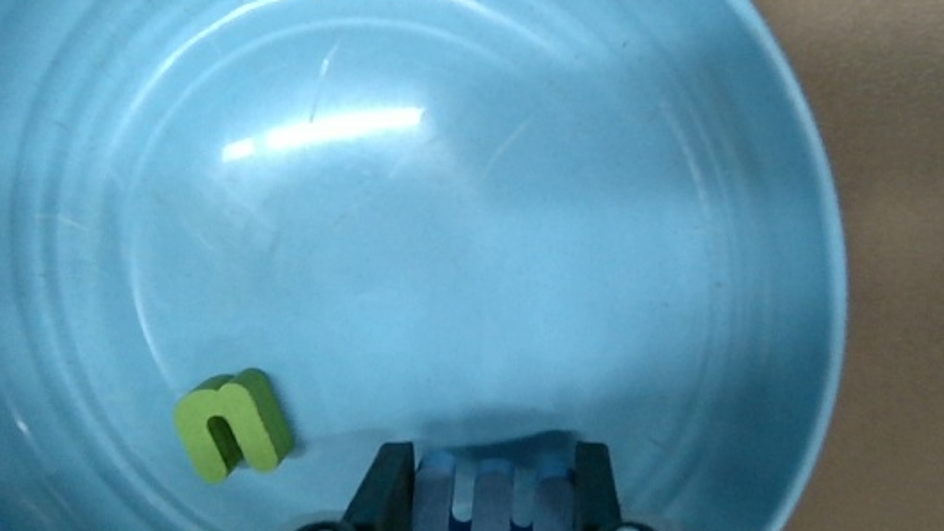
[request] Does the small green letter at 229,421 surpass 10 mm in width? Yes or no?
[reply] yes
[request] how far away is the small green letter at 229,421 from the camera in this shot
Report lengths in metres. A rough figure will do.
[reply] 0.16 m
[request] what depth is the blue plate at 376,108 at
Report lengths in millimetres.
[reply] 151 mm
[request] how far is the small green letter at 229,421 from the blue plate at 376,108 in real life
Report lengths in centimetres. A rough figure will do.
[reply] 8 cm
